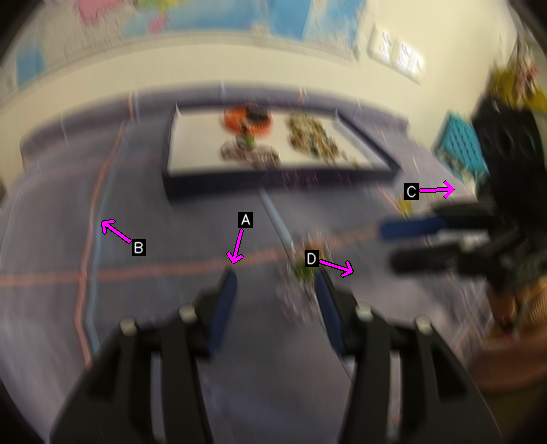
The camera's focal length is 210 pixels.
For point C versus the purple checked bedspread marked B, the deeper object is point C.
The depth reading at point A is 14.9 centimeters.
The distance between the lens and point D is 16.1 centimeters.
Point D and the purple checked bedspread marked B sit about 22.0 centimeters from each other.
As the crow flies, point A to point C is 45.9 centimeters.
